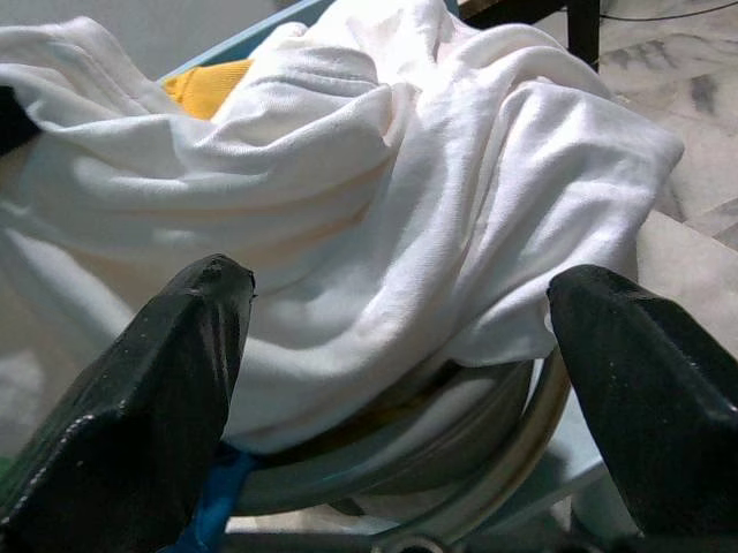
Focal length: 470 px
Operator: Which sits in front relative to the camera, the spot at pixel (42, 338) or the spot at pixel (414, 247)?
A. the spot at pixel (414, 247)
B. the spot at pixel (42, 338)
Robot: A
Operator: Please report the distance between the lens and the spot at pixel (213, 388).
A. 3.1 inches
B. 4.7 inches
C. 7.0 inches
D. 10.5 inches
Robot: A
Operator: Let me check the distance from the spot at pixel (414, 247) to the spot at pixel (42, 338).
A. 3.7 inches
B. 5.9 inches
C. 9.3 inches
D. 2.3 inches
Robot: B
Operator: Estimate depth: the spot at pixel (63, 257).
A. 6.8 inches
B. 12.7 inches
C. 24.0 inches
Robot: A
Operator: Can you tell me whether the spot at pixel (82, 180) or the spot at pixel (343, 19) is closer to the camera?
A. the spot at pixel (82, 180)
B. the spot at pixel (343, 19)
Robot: A
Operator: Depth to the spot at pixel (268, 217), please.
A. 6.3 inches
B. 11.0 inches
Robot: A
